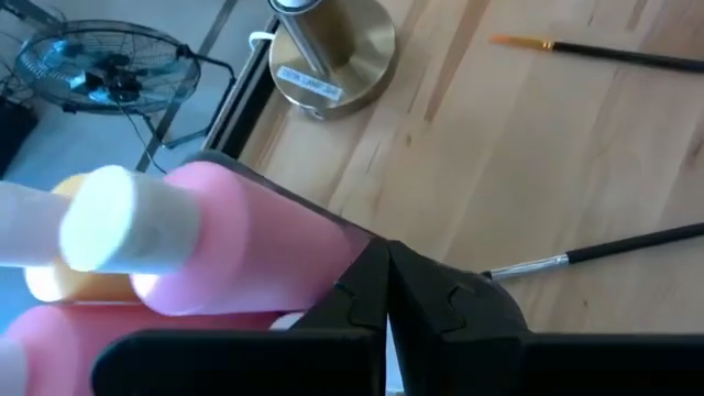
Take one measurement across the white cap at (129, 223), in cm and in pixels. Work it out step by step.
Physical size ~ 2.5 cm
Edges: (128, 273), (132, 172)
Size in the image = sqrt((132 - 128)**2 + (273 - 172)**2) = 101 px
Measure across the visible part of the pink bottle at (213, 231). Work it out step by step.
Physical size ~ 4.5 cm
Edges: (173, 314), (240, 178)
Size in the image = sqrt((240 - 173)**2 + (314 - 178)**2) = 152 px
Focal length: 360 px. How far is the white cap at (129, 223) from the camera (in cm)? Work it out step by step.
Depth = focal length * physical size / size in the image = 360 * 2.5 / 101 = 8.9 cm
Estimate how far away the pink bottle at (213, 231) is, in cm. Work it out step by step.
Depth = focal length * physical size / size in the image = 360 * 4.5 / 152 = 10.7 cm
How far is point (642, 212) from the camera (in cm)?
18.4
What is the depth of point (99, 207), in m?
0.086
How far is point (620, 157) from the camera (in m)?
0.194
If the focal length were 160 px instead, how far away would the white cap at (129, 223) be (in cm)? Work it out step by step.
Depth = focal length * physical size / size in the image = 160 * 2.5 / 101 = 4.0 cm
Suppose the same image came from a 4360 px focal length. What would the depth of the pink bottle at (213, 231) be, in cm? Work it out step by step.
Depth = focal length * physical size / size in the image = 4360 * 4.5 / 152 = 129.1 cm
